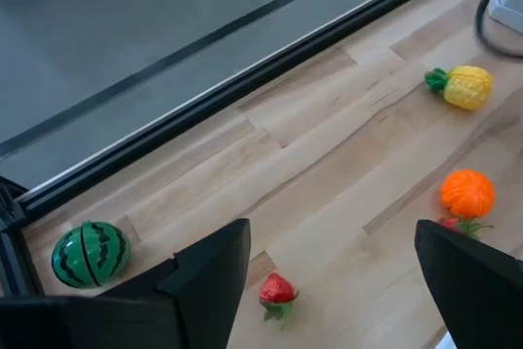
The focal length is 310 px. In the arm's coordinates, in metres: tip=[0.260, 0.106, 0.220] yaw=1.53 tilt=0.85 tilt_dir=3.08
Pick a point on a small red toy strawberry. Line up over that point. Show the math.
Small red toy strawberry: pixel (278, 292)
Going straight down, the gripper lands at: (311, 307)
Offset right in the image: about -0.031 m
Offset up in the image: about 0.010 m
Image right, in the arm's axes = (cos(yaw), sin(yaw)) = (cos(1.53), sin(1.53)) = (0.041, 0.999)
Image up, in the arm's axes = (-sin(yaw), cos(yaw)) = (-0.999, 0.041)
Move = offset right * image right + offset up * image up = -0.031 * (0.041, 0.999) + 0.010 * (-0.999, 0.041) = (-0.011, -0.031) m
Goal = tip + move = (0.260, 0.106) + (-0.011, -0.031) = (0.249, 0.075) m
Distance to move = sqrt((-0.011)^2 + (-0.031)^2) = 0.033 m
Lined up to begin with (within 0.02 m)? 0.033 >= 0.02, so no
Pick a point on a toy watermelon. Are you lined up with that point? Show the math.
Toy watermelon: pixel (91, 255)
Going straight down, the gripper lands at: (311, 307)
Offset right in the image: about -0.199 m
Offset up in the image: about 0.037 m
Image right, in the arm's axes = (cos(yaw), sin(yaw)) = (cos(1.53), sin(1.53)) = (0.041, 0.999)
Image up, in the arm's axes = (-sin(yaw), cos(yaw)) = (-0.999, 0.041)
Move = offset right * image right + offset up * image up = -0.199 * (0.041, 0.999) + 0.037 * (-0.999, 0.041) = (-0.045, -0.197) m
Goal = tip + move = (0.260, 0.106) + (-0.045, -0.197) = (0.215, -0.091) m
Distance to move = sqrt((-0.045)^2 + (-0.197)^2) = 0.202 m
Lined up (within 0.02 m)? 0.202 >= 0.02, so no
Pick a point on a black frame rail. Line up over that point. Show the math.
Black frame rail: pixel (22, 205)
Going straight down, the gripper lands at: (311, 307)
Offset right in the image: about -0.315 m
Offset up in the image: about 0.101 m
Image right, in the arm's axes = (cos(yaw), sin(yaw)) = (cos(1.53), sin(1.53)) = (0.041, 0.999)
Image up, in the arm's axes = (-sin(yaw), cos(yaw)) = (-0.999, 0.041)
Move = offset right * image right + offset up * image up = -0.315 * (0.041, 0.999) + 0.101 * (-0.999, 0.041) = (-0.114, -0.311) m
Goal = tip + move = (0.260, 0.106) + (-0.114, -0.311) = (0.146, -0.205) m
Distance to move = sqrt((-0.114)^2 + (-0.311)^2) = 0.331 m
Lined up to begin with (within 0.02 m)? 0.331 >= 0.02, so no
